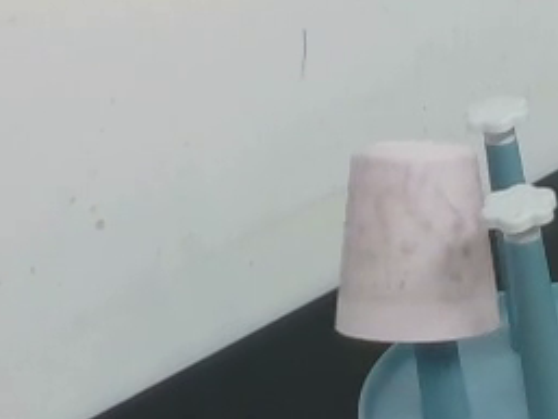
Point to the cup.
(x=413, y=242)
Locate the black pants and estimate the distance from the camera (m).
I can't tell, because I don't see any black pants.
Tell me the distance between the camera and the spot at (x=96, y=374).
about 0.778 meters
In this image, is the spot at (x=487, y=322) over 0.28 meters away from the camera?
yep
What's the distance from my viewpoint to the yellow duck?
I can't answer that: there isn't a yellow duck in the photo.
